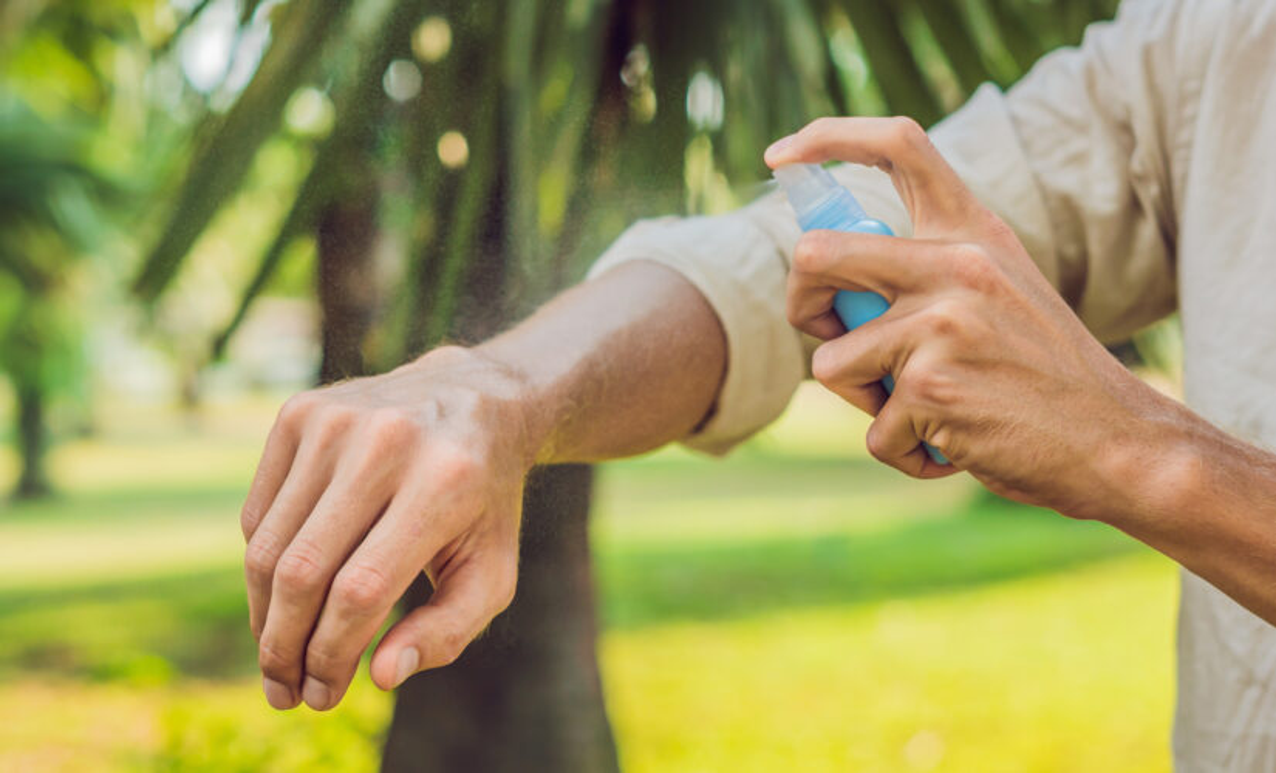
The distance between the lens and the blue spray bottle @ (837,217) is 63.5 cm.
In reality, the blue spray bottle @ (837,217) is 3.0 cm wide.
